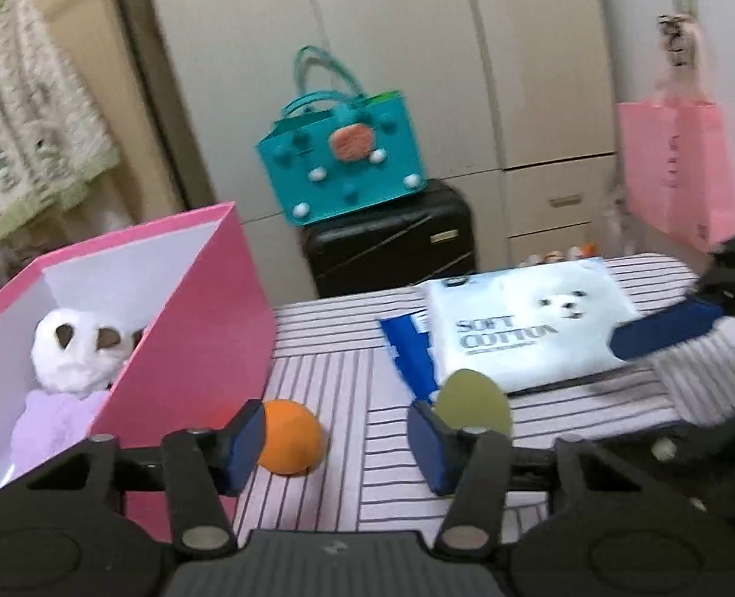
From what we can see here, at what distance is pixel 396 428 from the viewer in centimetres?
24.3

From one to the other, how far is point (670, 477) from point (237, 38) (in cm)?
104.5

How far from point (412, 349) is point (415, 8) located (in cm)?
88.2

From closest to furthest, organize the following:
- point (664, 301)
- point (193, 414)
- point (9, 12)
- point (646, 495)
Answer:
point (646, 495) → point (193, 414) → point (664, 301) → point (9, 12)

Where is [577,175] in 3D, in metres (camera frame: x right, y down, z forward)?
(0.567, -0.328, 1.060)

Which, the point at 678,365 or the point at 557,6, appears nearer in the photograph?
the point at 678,365

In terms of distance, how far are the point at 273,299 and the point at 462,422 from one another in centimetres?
103.4

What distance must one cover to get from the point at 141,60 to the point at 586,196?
3.658 ft

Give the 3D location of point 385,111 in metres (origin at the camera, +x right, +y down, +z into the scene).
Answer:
(0.039, -0.358, 0.796)

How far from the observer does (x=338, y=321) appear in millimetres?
346

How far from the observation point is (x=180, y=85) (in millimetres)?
881

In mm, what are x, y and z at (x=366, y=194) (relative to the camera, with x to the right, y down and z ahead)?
(-1, -210, 879)

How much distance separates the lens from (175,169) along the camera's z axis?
777 mm

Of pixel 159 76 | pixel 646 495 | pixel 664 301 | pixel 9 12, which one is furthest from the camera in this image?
pixel 159 76

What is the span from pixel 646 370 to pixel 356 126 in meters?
0.687

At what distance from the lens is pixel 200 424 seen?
19.9cm

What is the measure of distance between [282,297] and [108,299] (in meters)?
0.858

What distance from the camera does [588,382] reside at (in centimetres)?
23.9

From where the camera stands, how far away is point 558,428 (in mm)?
216

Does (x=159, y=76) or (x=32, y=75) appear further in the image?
(x=159, y=76)

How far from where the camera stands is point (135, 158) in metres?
1.066

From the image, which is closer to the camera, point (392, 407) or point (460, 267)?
point (392, 407)

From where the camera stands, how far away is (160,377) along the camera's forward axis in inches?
6.80
